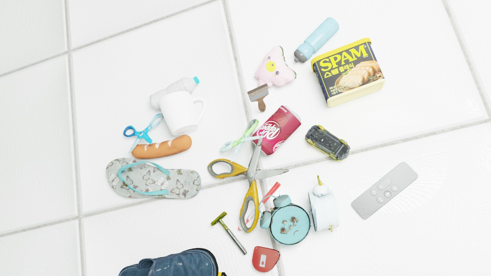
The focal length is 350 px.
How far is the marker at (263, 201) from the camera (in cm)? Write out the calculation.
Edge pixels: (280, 184), (238, 229)
Real size parallel to the image plane ≈ 14.2 cm
Apparent size = √((280 - 238)² + (229 - 184)²) = 62 px
Depth = focal length × real size / apparent size = 350 × 14.2 / 62 = 80.2 cm
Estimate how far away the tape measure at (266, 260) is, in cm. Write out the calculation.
Edge pixels: (252, 259), (279, 259)
Real size parallel to the image plane ≈ 6.0 cm
Apparent size = 279 - 252 = 27 px
Depth = focal length × real size / apparent size = 350 × 6.0 / 27 = 77.8 cm
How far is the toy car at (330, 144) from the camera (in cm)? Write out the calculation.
Edge pixels: (308, 130), (347, 156)
Real size parallel to the image plane ≈ 10.5 cm
Apparent size = √((347 - 308)² + (156 - 130)²) = 47 px
Depth = focal length × real size / apparent size = 350 × 10.5 / 47 = 78.2 cm
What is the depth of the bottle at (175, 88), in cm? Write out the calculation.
Edge pixels: (150, 104), (198, 79)
Real size parallel to the image plane ≈ 13.9 cm
Apparent size = √((198 - 150)² + (104 - 79)²) = 54 px
Depth = focal length × real size / apparent size = 350 × 13.9 / 54 = 90.1 cm
